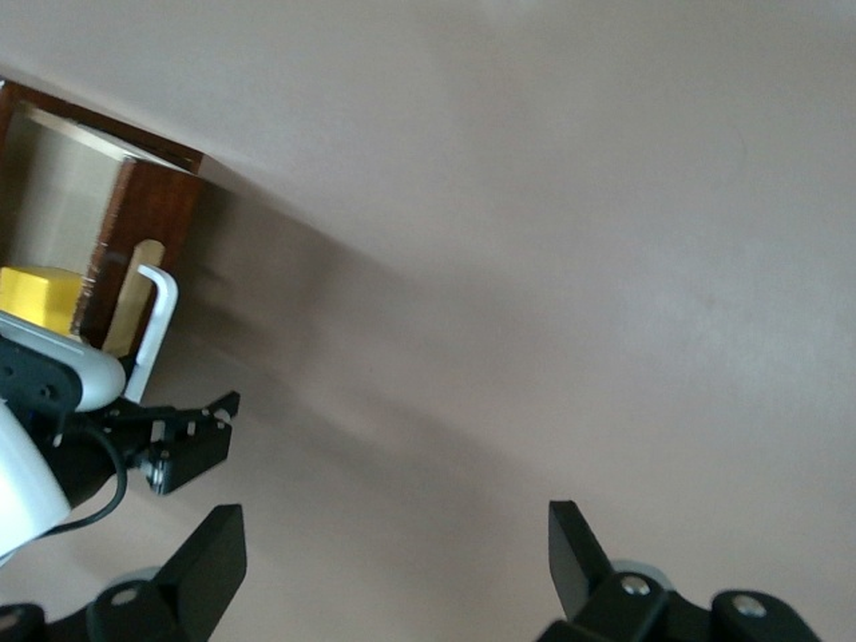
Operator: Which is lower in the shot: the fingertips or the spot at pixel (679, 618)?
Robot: the spot at pixel (679, 618)
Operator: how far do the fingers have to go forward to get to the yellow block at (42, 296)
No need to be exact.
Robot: 10 inches
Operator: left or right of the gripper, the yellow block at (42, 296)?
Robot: left
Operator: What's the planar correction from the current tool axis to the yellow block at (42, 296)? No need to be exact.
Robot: 12 inches to the left / 2 inches up
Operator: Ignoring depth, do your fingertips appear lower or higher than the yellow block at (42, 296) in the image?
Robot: lower
